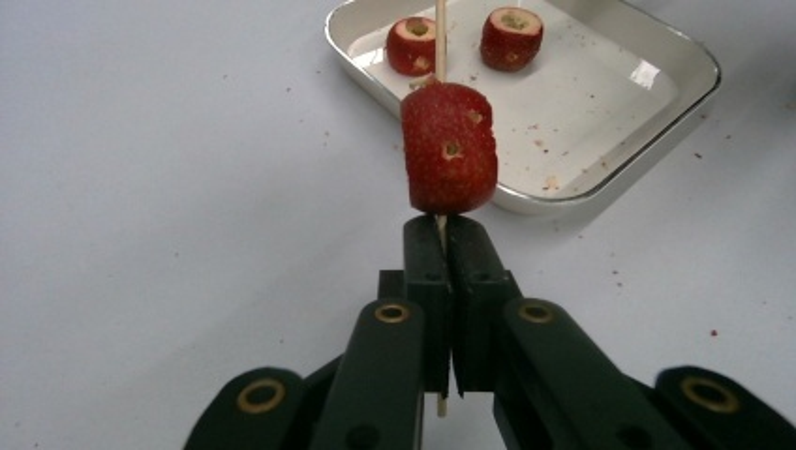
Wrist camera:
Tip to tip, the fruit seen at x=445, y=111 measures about one inch.
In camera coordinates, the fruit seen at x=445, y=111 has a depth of three inches.
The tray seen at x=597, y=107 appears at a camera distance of eight inches.
